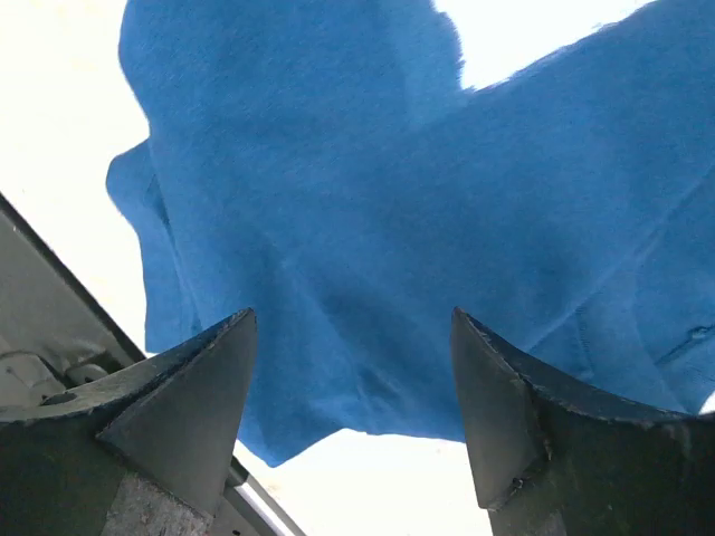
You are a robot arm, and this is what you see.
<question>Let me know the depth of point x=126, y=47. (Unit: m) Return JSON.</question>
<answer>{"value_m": 0.153}</answer>
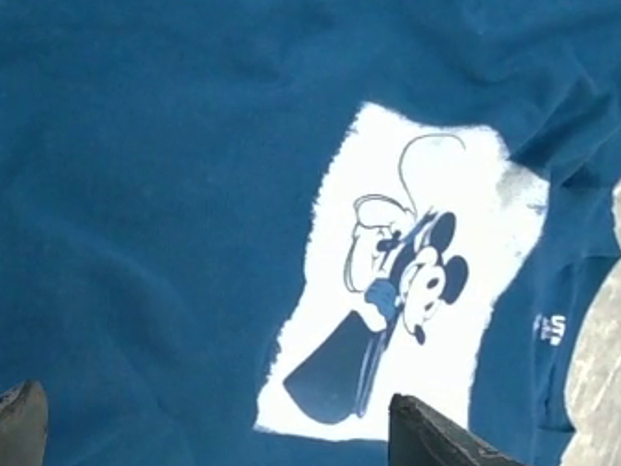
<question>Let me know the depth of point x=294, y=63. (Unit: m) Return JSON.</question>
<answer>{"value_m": 0.319}</answer>
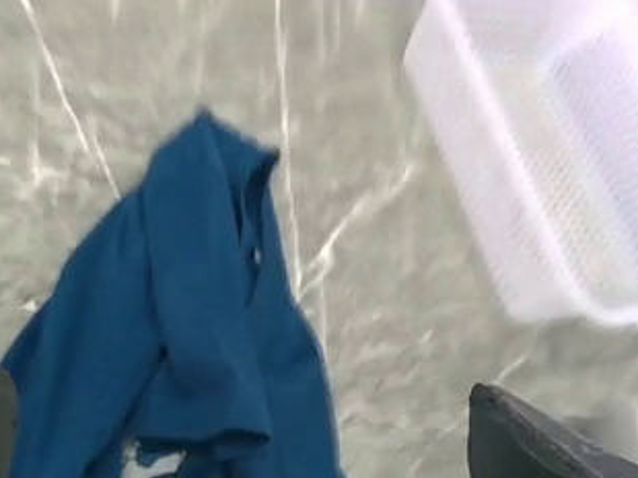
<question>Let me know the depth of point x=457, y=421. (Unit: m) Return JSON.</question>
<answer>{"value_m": 0.621}</answer>
